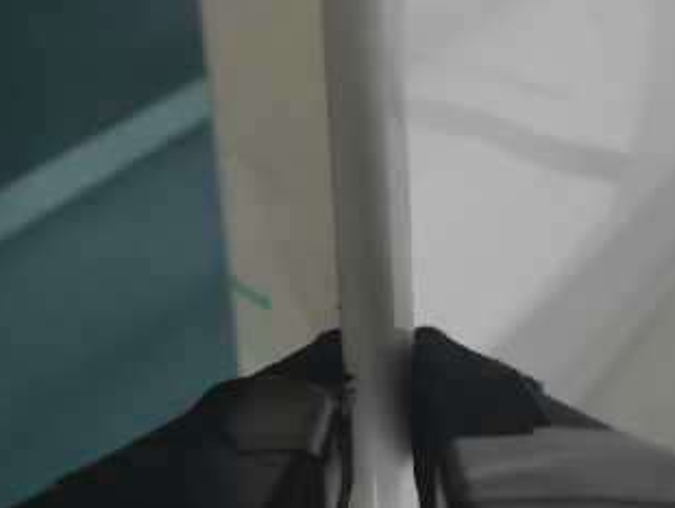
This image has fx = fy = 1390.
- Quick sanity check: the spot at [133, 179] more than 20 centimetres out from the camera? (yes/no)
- yes
